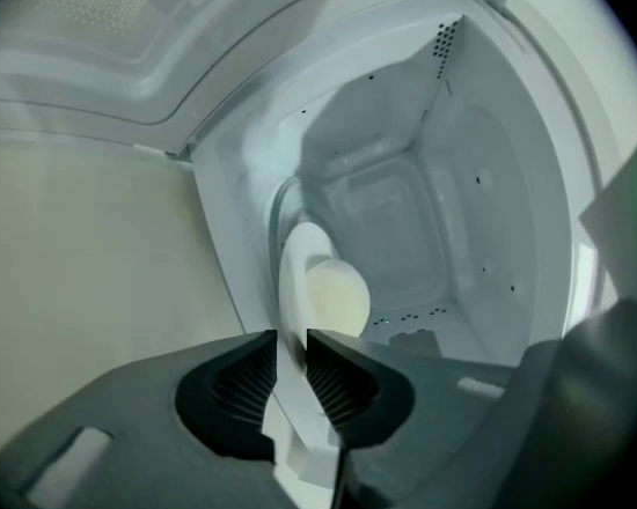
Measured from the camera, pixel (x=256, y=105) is 79mm away.
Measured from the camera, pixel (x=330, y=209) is 308mm away.
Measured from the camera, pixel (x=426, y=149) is 220mm away.
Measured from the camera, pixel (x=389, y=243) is 319mm away.
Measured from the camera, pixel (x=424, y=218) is 292mm away.
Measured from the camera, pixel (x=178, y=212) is 106mm away.
